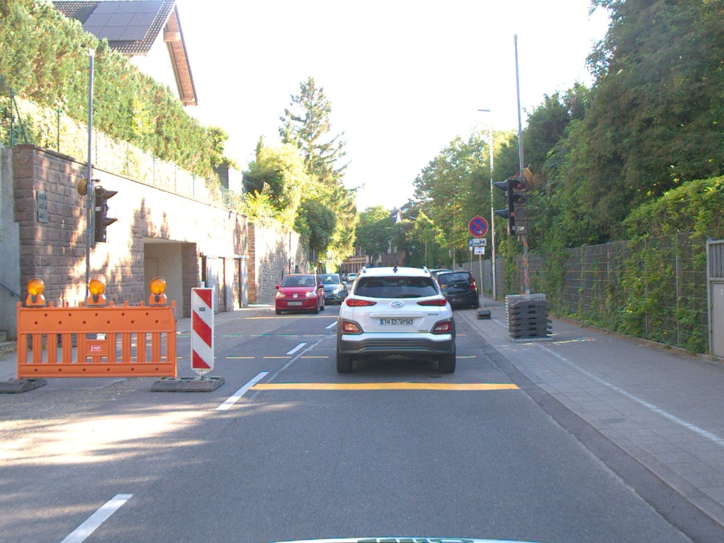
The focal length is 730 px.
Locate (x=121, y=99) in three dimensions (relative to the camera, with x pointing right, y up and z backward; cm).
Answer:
(-699, 477, -2140)

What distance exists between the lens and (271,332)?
1890cm

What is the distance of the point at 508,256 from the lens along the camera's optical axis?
31.1m

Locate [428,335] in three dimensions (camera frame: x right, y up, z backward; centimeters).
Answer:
(94, -87, -1030)

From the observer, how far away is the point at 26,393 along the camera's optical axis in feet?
31.6

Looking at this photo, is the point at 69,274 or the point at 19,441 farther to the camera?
the point at 69,274

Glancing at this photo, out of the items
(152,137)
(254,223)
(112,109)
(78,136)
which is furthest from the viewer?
(254,223)

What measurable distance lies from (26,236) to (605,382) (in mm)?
11273

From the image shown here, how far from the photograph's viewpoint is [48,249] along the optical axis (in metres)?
15.1

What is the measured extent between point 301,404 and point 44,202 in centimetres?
902

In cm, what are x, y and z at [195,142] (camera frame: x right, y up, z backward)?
(-647, 477, -2847)

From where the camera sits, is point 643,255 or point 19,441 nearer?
point 19,441

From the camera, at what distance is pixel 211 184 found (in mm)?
32824

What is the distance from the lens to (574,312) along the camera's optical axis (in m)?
19.7

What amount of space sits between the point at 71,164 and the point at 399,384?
9972mm

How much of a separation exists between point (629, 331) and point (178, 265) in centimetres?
1602

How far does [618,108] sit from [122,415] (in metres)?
12.6

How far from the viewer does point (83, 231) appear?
54.6ft

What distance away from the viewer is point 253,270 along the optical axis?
34.9m

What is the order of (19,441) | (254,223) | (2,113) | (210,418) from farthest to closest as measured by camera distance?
(254,223) > (2,113) > (210,418) > (19,441)

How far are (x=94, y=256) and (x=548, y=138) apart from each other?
15.1 meters

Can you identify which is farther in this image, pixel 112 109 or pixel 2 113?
pixel 112 109

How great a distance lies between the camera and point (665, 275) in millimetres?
12955
